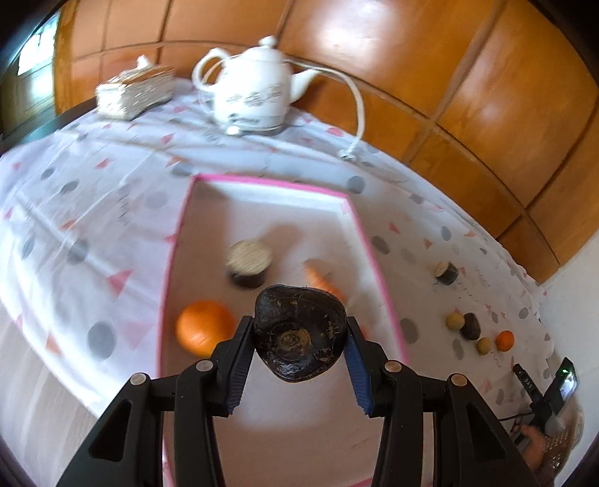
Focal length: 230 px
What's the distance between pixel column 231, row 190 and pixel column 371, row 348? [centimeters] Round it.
22 centimeters
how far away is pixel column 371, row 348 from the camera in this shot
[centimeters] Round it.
9 centimeters
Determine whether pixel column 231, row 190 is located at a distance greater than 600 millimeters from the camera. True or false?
False
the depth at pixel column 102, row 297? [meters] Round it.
0.14 meters
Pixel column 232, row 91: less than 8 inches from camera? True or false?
False
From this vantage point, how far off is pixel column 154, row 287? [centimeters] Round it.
17 centimeters
